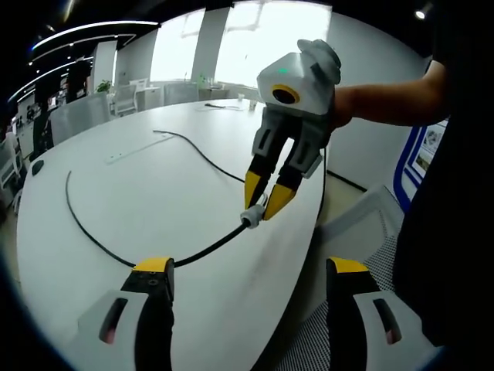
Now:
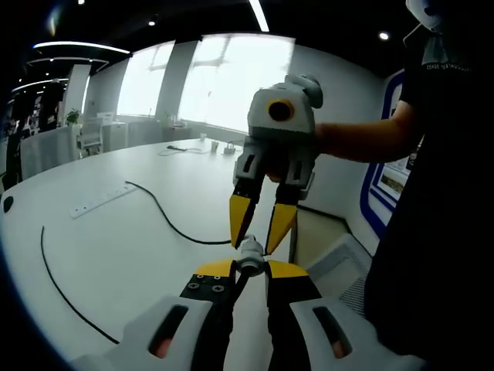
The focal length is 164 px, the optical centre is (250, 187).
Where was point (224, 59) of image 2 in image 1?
[258, 24]
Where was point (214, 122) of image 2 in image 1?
[252, 84]
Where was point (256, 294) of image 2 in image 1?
[284, 235]
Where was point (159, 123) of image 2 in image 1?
[195, 85]
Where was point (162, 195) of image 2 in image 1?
[199, 141]
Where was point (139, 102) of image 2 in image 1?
[173, 67]
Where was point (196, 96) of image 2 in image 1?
[232, 59]
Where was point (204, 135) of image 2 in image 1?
[242, 96]
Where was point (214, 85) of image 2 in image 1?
[250, 48]
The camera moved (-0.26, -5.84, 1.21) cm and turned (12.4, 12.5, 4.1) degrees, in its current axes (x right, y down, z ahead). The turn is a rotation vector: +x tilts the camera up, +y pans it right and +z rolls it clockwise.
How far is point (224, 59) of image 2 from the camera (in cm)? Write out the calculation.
In image 1: (258, 24)
Lens distortion: too large to triangulate
Depth ≈ 213.3 cm
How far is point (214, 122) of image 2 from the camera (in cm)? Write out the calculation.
In image 1: (252, 84)
Lens distortion: too large to triangulate
Depth ≈ 251.3 cm
